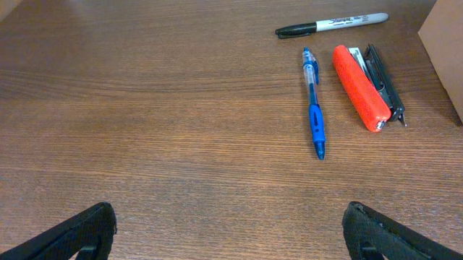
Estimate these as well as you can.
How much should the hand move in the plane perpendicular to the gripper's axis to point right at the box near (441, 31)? Just 20.9 centimeters right and 5.9 centimeters up.
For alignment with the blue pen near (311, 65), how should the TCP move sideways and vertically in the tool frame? Just 8.8 centimeters right and 2.3 centimeters up.
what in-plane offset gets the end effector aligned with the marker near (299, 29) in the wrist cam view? Move 8.6 centimeters right and 5.6 centimeters up to align with the marker near (299, 29).
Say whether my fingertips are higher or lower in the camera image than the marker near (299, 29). In the camera image, the fingertips appear lower than the marker near (299, 29).
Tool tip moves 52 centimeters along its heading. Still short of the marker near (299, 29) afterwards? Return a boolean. false
